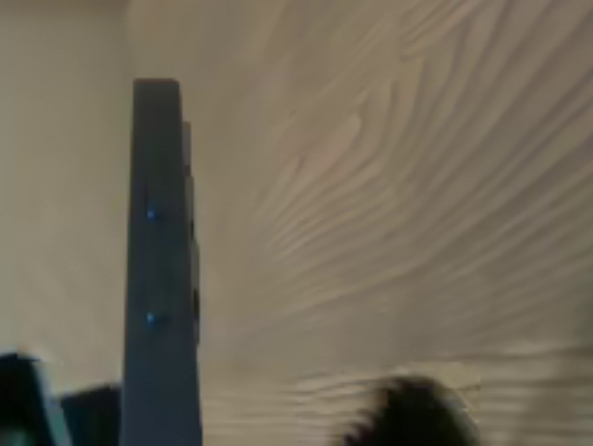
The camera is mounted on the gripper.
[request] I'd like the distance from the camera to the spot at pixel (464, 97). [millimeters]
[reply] Depth: 372mm.
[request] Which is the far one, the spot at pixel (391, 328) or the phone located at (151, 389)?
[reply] The spot at pixel (391, 328) is the more distant one.
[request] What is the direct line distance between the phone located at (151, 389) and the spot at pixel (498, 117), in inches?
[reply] That's roughly 10.7in.
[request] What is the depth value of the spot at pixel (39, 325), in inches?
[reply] The spot at pixel (39, 325) sits about 34.4in away.
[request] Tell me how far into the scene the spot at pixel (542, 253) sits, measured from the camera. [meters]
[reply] I'd say 0.333m.
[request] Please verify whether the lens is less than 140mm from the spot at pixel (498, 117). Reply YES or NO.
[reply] NO
